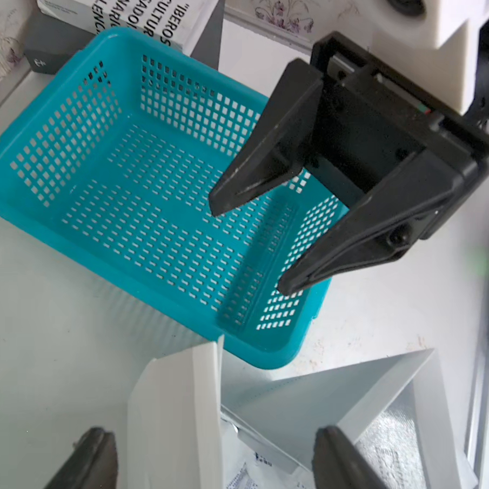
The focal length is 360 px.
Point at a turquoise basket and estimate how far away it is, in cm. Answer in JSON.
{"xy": [100, 171], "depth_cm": 48.7}
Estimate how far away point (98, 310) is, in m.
0.423
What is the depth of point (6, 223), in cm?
44.8
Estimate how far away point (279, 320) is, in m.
0.376
